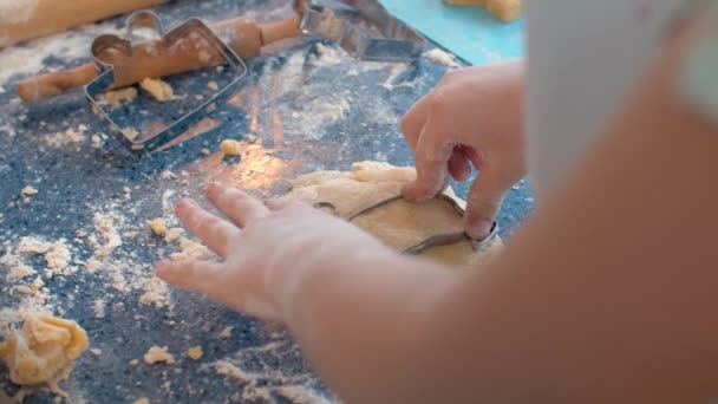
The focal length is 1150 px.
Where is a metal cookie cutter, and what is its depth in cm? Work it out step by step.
Pixel: (432, 239)
Edge pixels: (314, 206), (491, 239)
Size in pixels = sqrt((491 - 314)^2 + (239 - 206)^2) = 180 px
Real size ≈ 9.7 cm
Depth = focal length * real size / size in pixels = 1150 * 9.7 / 180 = 62.0 cm
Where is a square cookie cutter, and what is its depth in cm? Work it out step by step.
Pixel: (169, 43)
Edge pixels: (85, 95), (236, 54)
Size in pixels = sqrt((236 - 85)^2 + (95 - 54)^2) = 156 px
Real size ≈ 10.2 cm
Depth = focal length * real size / size in pixels = 1150 * 10.2 / 156 = 75.2 cm
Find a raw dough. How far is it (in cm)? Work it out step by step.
Pixel: (393, 214)
Edge pixels: (301, 176), (490, 249)
Size in pixels = sqrt((490 - 301)^2 + (249 - 176)^2) = 203 px
Real size ≈ 11.1 cm
Depth = focal length * real size / size in pixels = 1150 * 11.1 / 203 = 62.9 cm
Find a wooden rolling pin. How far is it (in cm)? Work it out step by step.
Pixel: (162, 57)
Edge pixels: (18, 92), (297, 26)
Size in pixels = sqrt((297 - 18)^2 + (92 - 26)^2) = 287 px
Real size ≈ 18.9 cm
Depth = focal length * real size / size in pixels = 1150 * 18.9 / 287 = 75.7 cm
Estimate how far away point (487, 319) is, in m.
0.41
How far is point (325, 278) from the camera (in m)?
0.47
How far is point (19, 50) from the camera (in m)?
0.80
